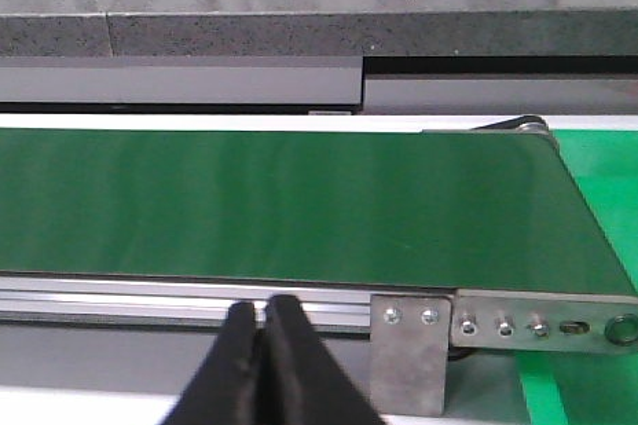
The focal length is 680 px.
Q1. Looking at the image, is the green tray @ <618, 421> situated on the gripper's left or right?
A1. right

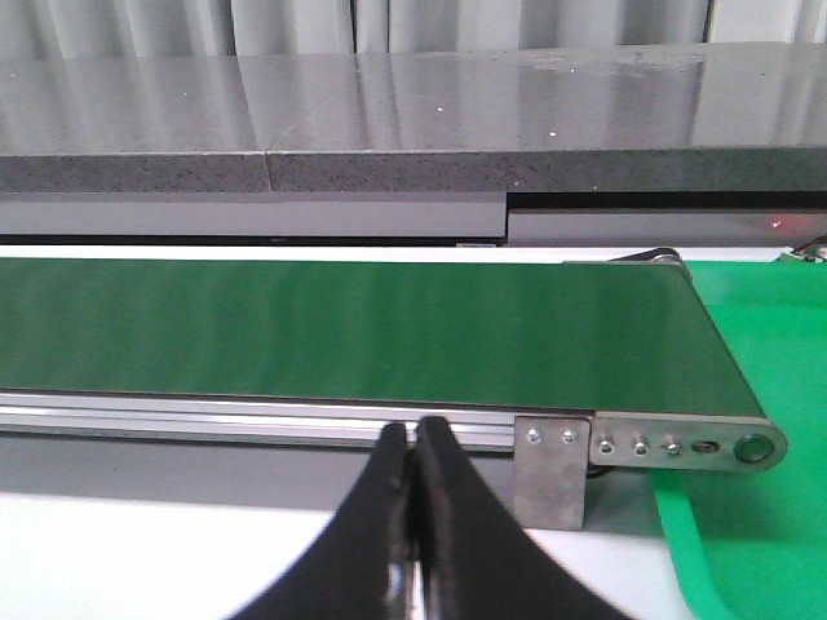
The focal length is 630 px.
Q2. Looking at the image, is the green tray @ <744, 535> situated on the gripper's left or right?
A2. right

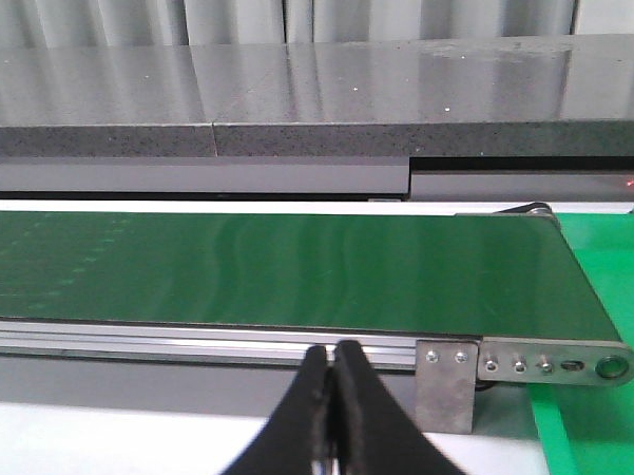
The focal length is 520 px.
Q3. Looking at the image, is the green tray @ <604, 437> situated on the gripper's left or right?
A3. right

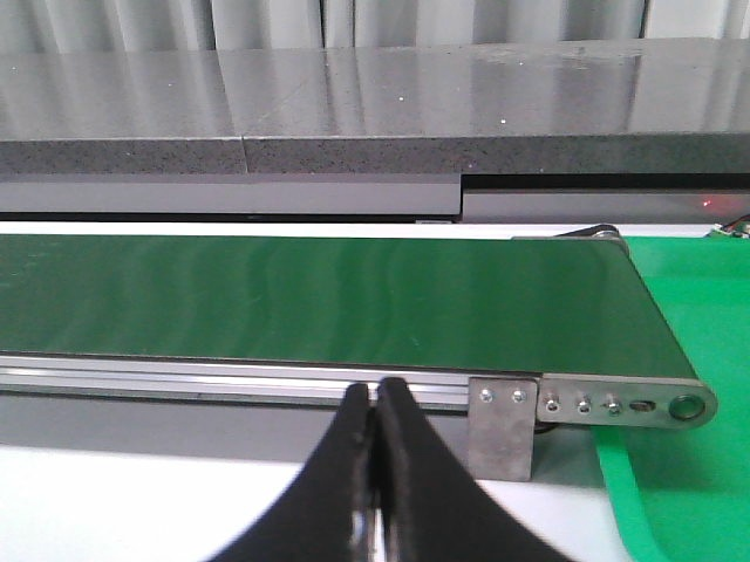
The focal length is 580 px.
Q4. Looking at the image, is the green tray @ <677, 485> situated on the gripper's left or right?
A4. right

